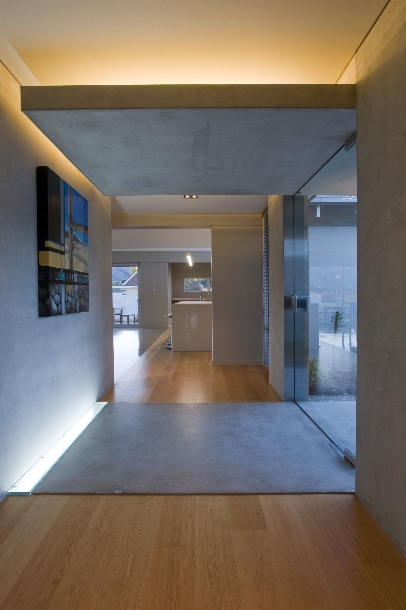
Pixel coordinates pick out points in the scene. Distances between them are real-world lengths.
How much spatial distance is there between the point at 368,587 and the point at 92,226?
132 inches

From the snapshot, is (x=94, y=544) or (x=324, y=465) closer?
(x=94, y=544)

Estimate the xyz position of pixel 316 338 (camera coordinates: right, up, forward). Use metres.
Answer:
(1.01, -0.30, 3.14)

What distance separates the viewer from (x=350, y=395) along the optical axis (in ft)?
9.19

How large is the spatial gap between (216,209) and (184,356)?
2.87m

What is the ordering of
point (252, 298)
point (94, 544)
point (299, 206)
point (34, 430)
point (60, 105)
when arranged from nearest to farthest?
point (94, 544)
point (60, 105)
point (34, 430)
point (299, 206)
point (252, 298)

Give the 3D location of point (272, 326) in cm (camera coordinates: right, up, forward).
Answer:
(87, -26, 434)

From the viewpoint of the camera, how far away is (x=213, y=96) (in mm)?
1887

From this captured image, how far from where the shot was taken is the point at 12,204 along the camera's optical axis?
6.56 feet

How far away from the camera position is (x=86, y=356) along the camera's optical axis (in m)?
3.31

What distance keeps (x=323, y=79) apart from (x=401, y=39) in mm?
809

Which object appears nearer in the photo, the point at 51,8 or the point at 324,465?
the point at 51,8

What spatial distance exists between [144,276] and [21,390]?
9.83 meters

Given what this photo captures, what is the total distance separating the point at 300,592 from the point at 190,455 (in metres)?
1.21

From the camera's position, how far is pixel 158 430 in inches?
114

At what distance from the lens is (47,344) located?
244 centimetres

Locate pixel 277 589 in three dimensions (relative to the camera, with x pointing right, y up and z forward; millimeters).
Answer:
(281, -1083, 1329)

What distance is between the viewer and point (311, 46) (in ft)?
6.42

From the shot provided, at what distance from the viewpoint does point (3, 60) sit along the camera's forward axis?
1.91 meters

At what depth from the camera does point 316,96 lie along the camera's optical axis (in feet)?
6.27

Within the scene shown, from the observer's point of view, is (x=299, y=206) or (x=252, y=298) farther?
(x=252, y=298)

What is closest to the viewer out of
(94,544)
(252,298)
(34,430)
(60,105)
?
(94,544)

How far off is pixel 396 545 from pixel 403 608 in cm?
32
